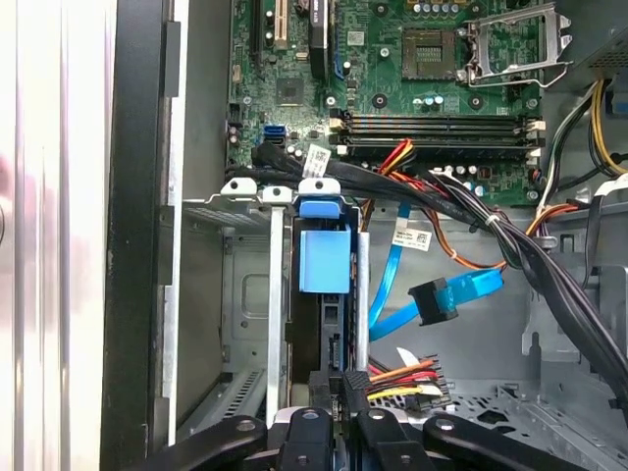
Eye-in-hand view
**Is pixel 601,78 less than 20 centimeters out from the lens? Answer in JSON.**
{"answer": false}

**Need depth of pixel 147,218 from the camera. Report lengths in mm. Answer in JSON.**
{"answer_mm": 150}

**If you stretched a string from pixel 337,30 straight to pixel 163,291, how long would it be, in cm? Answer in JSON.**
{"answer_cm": 25.1}

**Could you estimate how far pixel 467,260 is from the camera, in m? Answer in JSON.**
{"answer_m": 0.298}

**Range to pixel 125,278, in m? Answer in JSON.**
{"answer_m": 0.149}

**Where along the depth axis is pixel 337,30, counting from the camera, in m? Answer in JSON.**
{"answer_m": 0.304}

